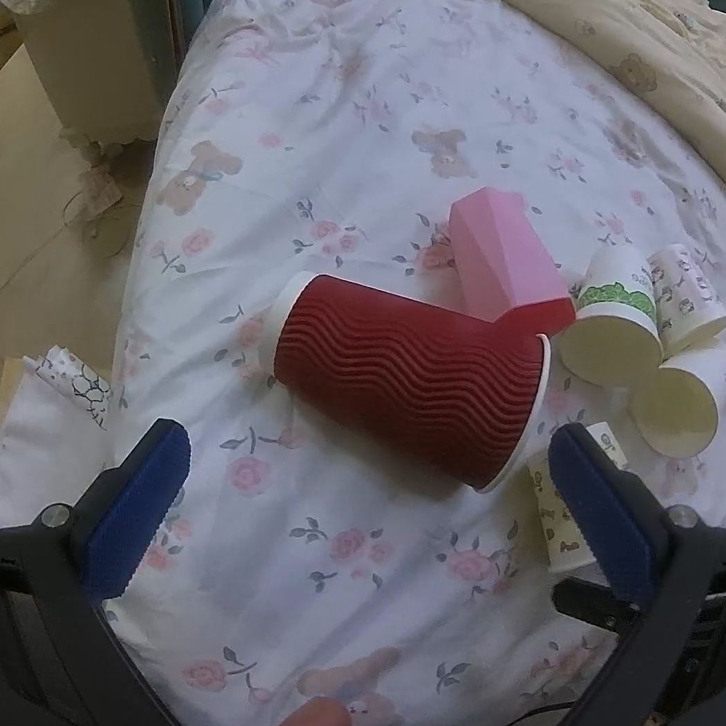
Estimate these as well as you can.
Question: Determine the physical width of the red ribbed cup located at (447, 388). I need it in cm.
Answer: Around 6.8 centimeters.

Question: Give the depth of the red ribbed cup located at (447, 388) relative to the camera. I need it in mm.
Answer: Around 177 millimeters.

